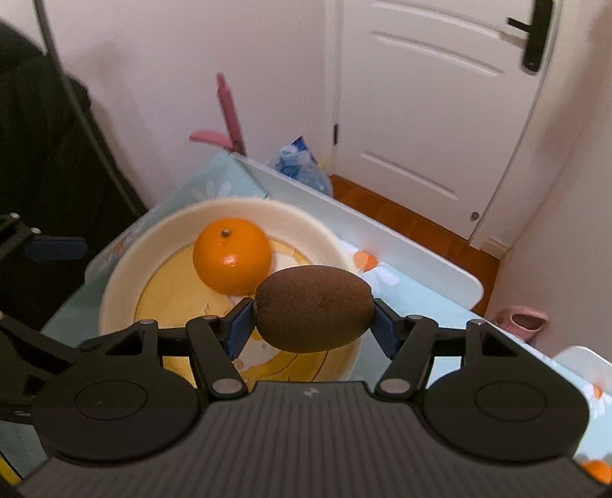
[request] For this image, determine the depth of pixel (464, 123).
[reply] Its depth is about 879 mm.
[request] What distance is pixel (159, 136) from the camera at?
[reply] I'd say 662 mm.
[request] Could you check which is nearer to the camera, pixel (464, 186) or pixel (316, 377)?
[reply] Pixel (316, 377) is closer.
